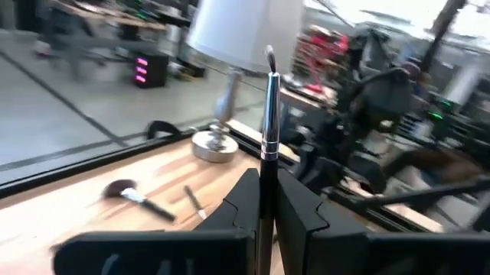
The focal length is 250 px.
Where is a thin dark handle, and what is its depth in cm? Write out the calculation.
Pixel: (147, 203)
Opposite edges: (143, 202), (175, 219)
Apparent size = √((175 − 143)² + (219 − 202)²) = 36 px
Real size ≈ 7.2 cm
Distance from the camera = focal length × real size / apparent size = 250 × 7.2 / 36 = 50.0 cm
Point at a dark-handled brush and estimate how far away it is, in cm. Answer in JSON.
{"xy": [269, 153], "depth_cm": 9.3}
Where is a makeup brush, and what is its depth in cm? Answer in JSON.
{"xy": [121, 188], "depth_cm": 48.8}
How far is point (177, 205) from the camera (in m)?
0.498
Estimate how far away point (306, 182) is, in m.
0.390
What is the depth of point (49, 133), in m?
1.999
